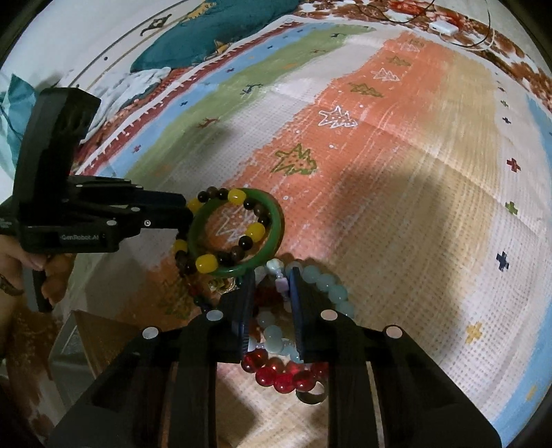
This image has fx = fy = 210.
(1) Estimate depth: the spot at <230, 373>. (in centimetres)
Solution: 11.7 cm
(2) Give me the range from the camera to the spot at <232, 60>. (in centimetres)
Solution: 35.2 cm
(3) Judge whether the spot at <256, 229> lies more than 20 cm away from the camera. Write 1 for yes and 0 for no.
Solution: 0
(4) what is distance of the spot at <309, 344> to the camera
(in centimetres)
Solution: 6.6 cm
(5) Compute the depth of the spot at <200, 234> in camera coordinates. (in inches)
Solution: 6.6 in
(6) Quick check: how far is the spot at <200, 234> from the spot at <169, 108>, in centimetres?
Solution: 30.3 cm
